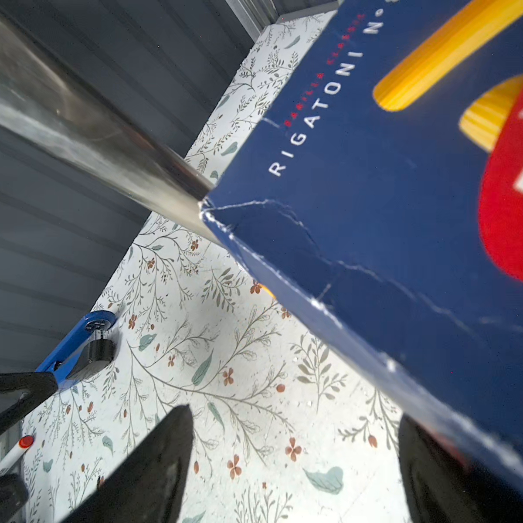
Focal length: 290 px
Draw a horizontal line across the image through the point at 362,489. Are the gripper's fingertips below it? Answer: no
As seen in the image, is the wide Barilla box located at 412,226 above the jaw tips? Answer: yes
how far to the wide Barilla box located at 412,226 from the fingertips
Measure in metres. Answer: approximately 0.069 metres
